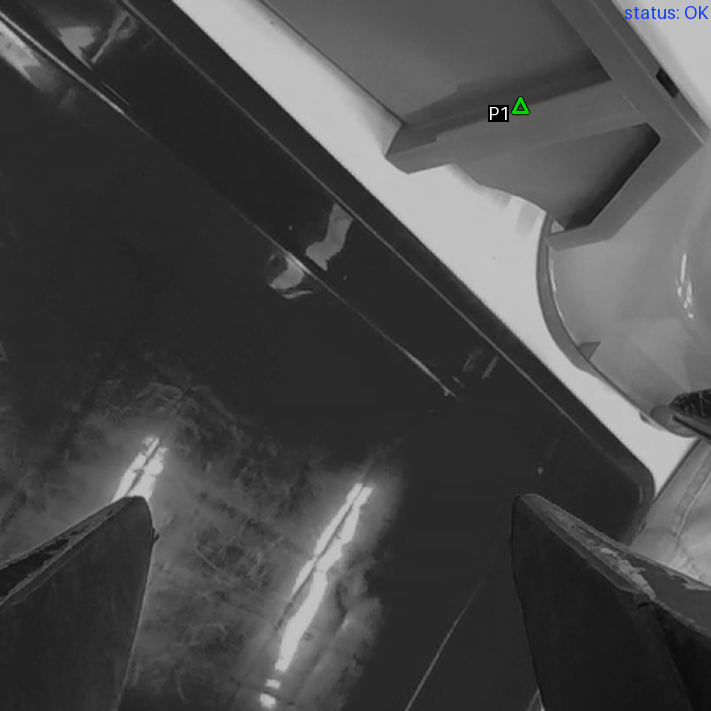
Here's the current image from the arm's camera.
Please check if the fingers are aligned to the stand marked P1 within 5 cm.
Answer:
no
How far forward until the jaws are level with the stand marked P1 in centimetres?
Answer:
19.4 cm forward.
